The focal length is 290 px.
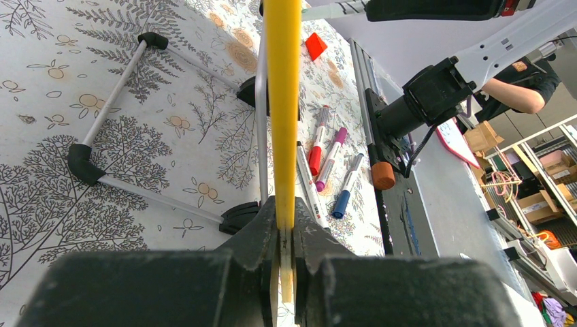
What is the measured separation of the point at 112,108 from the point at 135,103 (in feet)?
0.058

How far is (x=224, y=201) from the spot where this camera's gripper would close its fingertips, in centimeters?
9.2

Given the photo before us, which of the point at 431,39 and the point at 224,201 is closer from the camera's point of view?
the point at 224,201

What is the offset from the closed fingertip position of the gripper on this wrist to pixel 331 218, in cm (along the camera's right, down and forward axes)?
(4.6, 3.6, 15.9)

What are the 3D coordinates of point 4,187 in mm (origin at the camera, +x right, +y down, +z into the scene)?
(-140, 10, 142)

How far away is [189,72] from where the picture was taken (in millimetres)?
273

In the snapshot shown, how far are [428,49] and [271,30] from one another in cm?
84.7

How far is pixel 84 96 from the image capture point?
0.192 m

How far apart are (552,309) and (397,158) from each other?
57.0 centimetres

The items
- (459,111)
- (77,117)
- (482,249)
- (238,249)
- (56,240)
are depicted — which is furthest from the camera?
(482,249)

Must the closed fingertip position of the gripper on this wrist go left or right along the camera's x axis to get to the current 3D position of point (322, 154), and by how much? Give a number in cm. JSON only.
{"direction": "right", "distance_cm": 4.1}

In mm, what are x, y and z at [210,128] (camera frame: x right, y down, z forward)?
(-69, -33, 256)

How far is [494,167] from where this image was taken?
3.393 m

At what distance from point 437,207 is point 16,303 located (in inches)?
22.35

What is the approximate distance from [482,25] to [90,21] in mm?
829

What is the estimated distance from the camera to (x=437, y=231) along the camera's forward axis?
48.1cm

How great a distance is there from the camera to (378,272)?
0.033 metres

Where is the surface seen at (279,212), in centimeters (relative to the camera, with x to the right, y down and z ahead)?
(-0.3, 1.5, 9.4)

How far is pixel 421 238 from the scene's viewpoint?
0.426 m

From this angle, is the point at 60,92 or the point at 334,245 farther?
the point at 60,92

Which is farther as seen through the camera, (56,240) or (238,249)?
(56,240)

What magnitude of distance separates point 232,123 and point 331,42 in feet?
1.388

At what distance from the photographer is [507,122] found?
375.5 centimetres

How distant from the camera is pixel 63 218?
15.1 centimetres

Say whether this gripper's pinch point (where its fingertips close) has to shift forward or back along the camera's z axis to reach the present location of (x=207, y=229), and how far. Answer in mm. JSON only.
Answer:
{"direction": "forward", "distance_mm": 56}

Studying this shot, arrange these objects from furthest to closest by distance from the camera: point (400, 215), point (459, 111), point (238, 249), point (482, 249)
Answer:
point (482, 249) → point (459, 111) → point (400, 215) → point (238, 249)

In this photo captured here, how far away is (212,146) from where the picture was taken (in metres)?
0.247
